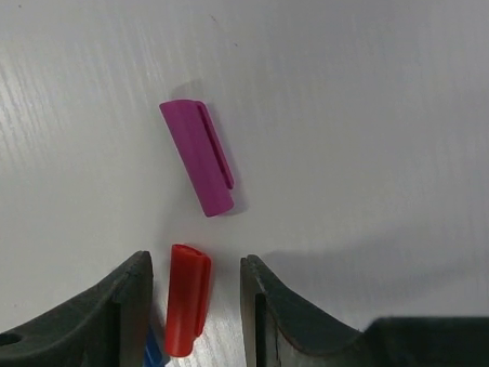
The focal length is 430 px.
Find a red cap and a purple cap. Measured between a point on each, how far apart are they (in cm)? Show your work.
Red cap: at (190, 266), depth ≈ 15.3 cm
Purple cap: at (186, 116), depth ≈ 14.3 cm
Difference in the image plane ≈ 5.2 cm
Depth difference = 15.3 - 14.3 = 1.0 cm
Distance = sqrt(difference in the image plane^2 + depth difference^2) = sqrt(5.2^2 + 1.0^2) = 5.3 cm
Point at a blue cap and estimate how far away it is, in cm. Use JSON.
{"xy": [153, 364], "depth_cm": 16.1}
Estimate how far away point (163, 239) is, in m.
0.160
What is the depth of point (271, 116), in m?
0.148
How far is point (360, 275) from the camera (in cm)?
15.5
